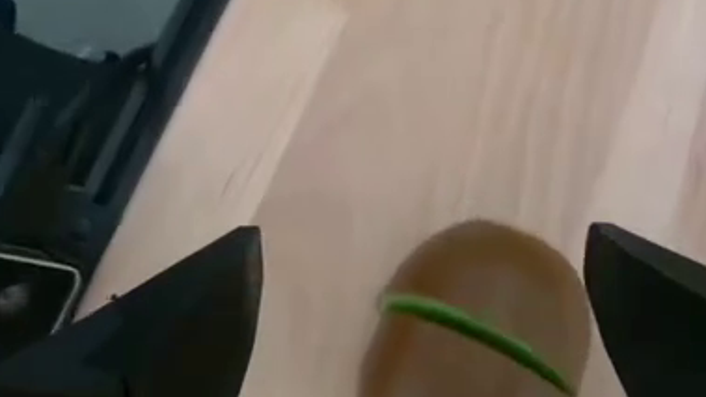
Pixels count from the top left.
Query: Which of the point at (146, 107) and the point at (664, 77) is the camera farther from?
Result: The point at (146, 107).
Query: What distance is the point at (332, 133) from the camera at? A rough figure will do.
Result: 19 centimetres.
Query: Which of the point at (373, 64) and the point at (636, 362) is at the greater distance from the camera?
Result: The point at (373, 64).
Query: What's the distance from my viewpoint to the point at (332, 248)? A rough figure will do.
Result: 19 centimetres.
Query: Tell me how far into the scene the point at (284, 237) sits, measured from the camera. A rough figure will do.
Result: 19 centimetres.
